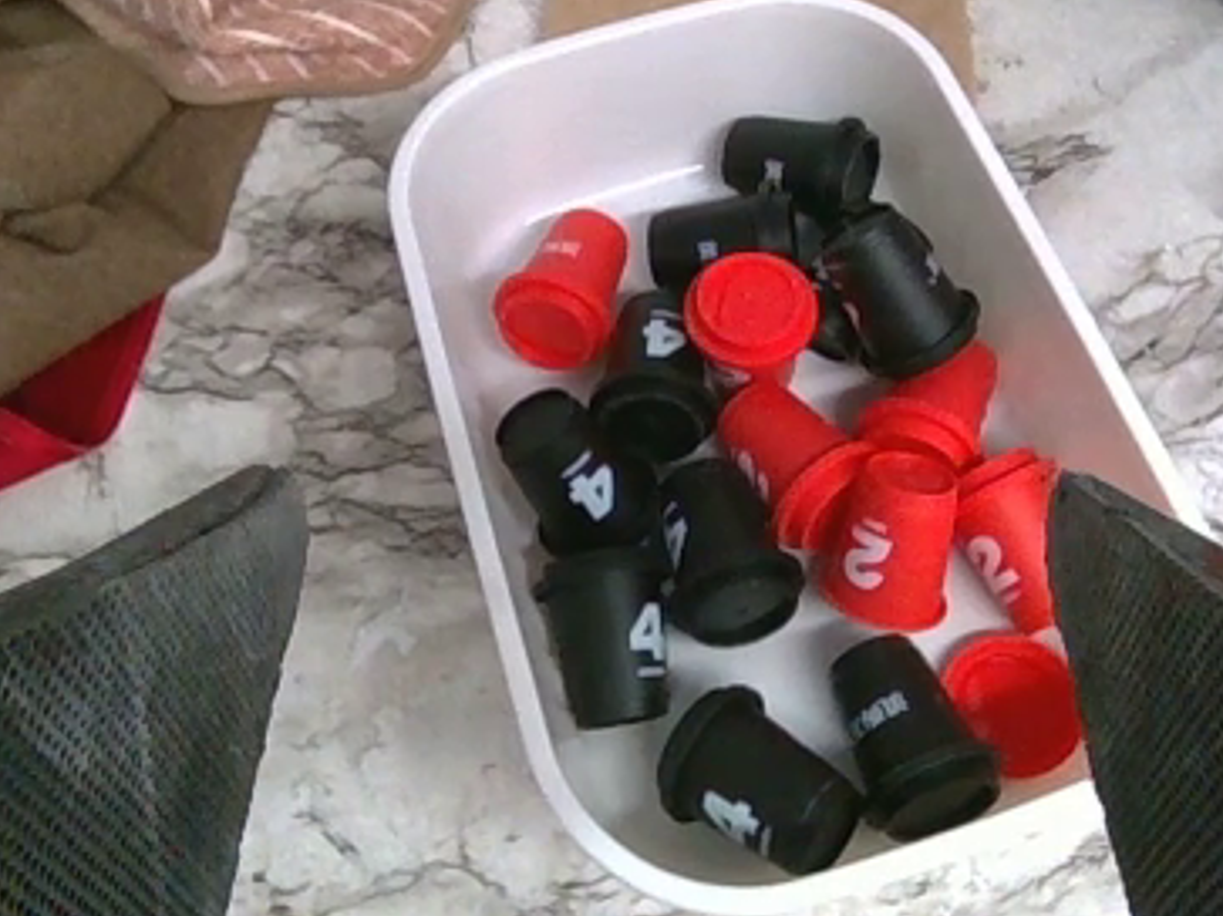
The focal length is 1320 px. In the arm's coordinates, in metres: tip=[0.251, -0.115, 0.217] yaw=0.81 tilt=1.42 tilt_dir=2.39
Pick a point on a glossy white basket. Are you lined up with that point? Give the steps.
Glossy white basket: at (611, 116)
Spot straight below the gripper: (684, 827)
Gap right in the picture ≈ -0.022 m
Gap up in the picture ≈ 0.208 m
Picture right, in the arm's axes = (cos(yaw), sin(yaw)) = (cos(0.81), sin(0.81)) = (0.689, 0.724)
Picture up, in the arm's axes = (-sin(yaw), cos(yaw)) = (-0.724, 0.689)
Move = gap right × picture right + gap up × picture up = -0.022 × (0.689, 0.724) + 0.208 × (-0.724, 0.689) = (-0.166, 0.127) m
Target = tip + move = (0.251, -0.115) + (-0.166, 0.127) = (0.085, 0.012) m
Distance to move = √((-0.166)² + 0.127²) = 0.209 m
Lined up (within 0.02 m)? 0.209 ≥ 0.02, so no
